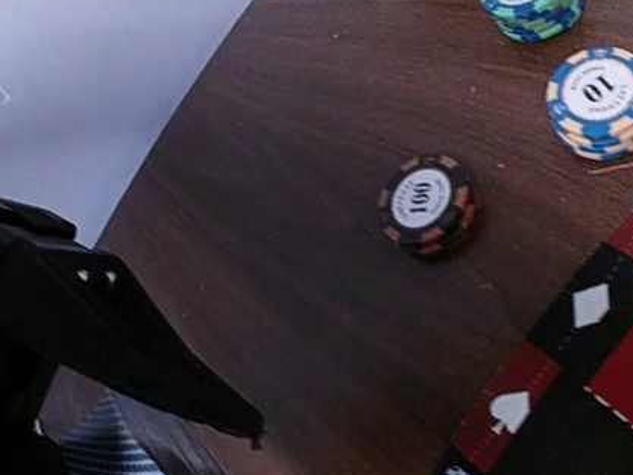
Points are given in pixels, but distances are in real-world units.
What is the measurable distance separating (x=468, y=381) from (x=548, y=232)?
0.194 ft

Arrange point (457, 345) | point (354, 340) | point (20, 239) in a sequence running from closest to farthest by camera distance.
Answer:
point (20, 239)
point (457, 345)
point (354, 340)

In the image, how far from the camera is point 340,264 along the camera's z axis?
22.8 centimetres

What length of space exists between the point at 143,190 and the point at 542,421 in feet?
1.123

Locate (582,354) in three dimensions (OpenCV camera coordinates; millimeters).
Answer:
(83, 35, 144)

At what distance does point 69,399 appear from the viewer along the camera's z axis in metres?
0.347

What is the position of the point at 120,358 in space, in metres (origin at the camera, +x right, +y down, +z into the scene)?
(-0.047, 0.029, 0.115)

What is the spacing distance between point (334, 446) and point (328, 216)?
107 millimetres

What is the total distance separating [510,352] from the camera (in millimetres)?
162

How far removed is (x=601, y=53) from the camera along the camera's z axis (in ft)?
0.532

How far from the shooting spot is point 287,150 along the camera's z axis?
28.9cm

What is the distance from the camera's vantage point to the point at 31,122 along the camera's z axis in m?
0.412

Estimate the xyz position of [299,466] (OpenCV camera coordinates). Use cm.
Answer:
(-0.6, 9.3, 19.6)

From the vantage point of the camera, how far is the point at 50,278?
0.109 metres

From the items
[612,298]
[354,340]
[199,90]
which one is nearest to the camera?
[612,298]

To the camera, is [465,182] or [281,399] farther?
[281,399]

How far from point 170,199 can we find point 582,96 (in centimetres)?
28.0

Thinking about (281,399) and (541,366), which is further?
(281,399)

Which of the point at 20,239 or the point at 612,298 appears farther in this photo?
the point at 612,298

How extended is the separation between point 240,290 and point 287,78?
14.4 centimetres

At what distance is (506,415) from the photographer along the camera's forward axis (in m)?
0.151

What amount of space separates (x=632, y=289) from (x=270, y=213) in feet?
0.609

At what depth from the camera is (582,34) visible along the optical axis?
0.191 m
